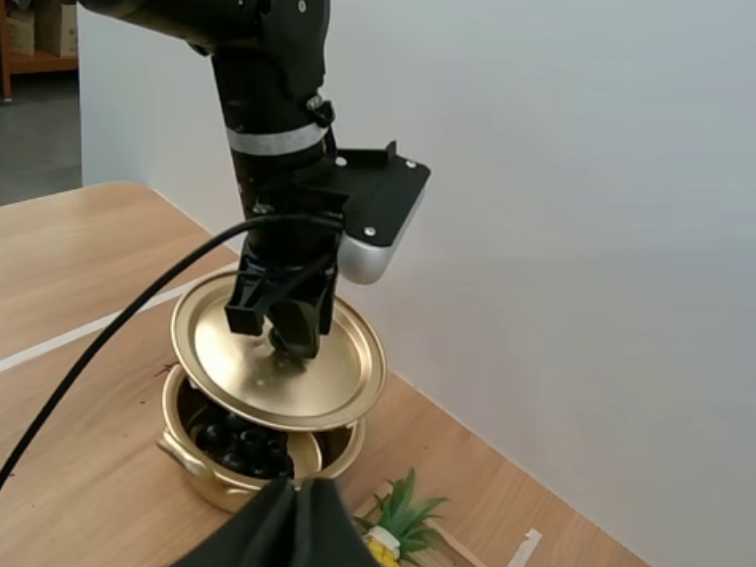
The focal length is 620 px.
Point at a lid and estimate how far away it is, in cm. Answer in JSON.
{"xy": [276, 365], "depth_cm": 47.3}
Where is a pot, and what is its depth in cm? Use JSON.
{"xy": [218, 481], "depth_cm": 44.4}
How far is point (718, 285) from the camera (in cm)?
46.3
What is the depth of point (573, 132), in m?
0.482
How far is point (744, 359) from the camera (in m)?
0.472
